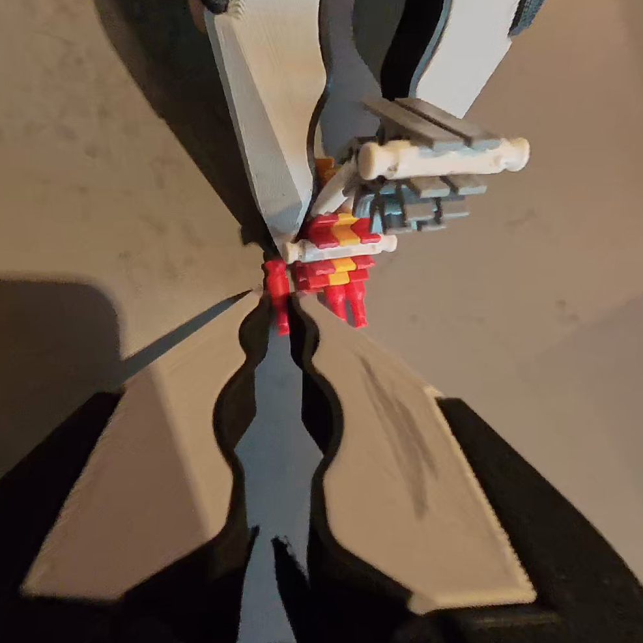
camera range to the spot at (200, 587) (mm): 65
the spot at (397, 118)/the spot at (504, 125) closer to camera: spot at (397, 118)
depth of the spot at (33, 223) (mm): 139
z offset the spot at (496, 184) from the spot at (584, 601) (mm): 124
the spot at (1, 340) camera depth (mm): 132
